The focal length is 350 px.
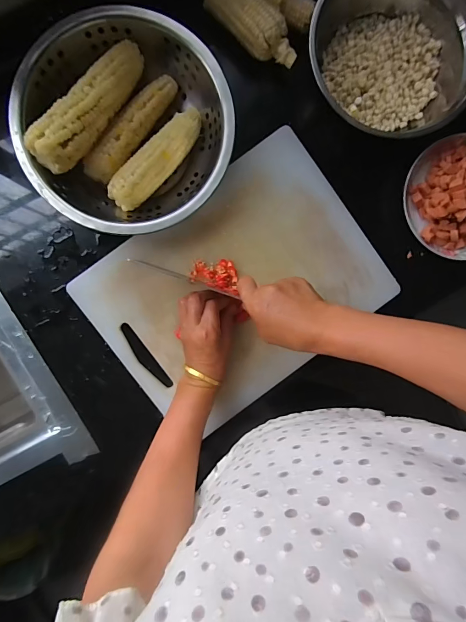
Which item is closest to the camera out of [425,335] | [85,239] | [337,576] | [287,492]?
[337,576]

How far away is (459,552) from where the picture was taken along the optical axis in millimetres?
146

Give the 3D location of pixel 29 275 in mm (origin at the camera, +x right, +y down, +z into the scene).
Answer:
(-294, -51, 504)

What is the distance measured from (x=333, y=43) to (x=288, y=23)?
7.2cm

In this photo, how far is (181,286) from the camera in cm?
49.9

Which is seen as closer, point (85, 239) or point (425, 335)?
point (425, 335)

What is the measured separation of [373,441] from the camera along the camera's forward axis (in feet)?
0.809

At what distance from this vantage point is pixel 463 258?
51.0 cm

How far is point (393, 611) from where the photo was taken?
0.136 m

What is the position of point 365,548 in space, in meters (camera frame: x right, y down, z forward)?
(0.062, 0.111, 0.164)

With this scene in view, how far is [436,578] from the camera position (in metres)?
0.142

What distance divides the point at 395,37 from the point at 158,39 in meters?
0.334

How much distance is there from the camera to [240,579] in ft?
0.553

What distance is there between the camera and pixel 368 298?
0.501m

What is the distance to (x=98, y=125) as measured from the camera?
43.8 centimetres

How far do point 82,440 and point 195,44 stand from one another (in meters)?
0.561

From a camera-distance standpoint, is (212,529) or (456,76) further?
(456,76)

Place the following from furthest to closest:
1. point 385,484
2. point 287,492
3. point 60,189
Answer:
point 60,189, point 287,492, point 385,484

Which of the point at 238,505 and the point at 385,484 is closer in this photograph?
the point at 385,484

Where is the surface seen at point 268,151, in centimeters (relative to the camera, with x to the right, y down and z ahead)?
(4.9, -22.2, 48.7)

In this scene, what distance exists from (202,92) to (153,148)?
0.326 ft

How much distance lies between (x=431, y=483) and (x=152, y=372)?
40.2 centimetres

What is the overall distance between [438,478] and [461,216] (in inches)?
17.22
